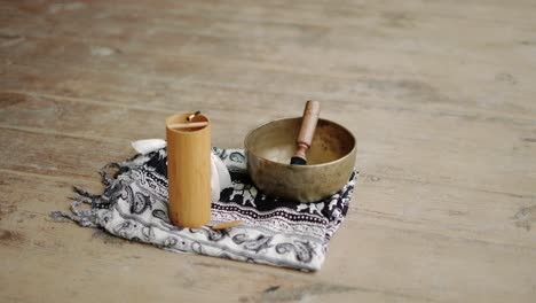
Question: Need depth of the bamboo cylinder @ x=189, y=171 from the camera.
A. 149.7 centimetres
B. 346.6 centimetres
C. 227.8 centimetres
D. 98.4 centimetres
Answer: A

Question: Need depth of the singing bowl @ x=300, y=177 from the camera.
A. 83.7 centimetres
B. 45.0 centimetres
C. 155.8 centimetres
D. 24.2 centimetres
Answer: C

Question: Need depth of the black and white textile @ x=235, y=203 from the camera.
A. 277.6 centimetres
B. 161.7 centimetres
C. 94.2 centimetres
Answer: B

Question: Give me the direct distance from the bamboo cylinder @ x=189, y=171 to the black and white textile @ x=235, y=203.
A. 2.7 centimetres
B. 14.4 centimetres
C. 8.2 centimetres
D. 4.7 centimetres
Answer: B

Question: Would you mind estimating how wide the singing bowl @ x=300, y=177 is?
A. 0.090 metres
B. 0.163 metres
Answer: B

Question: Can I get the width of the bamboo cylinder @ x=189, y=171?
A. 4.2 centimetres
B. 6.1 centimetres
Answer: B

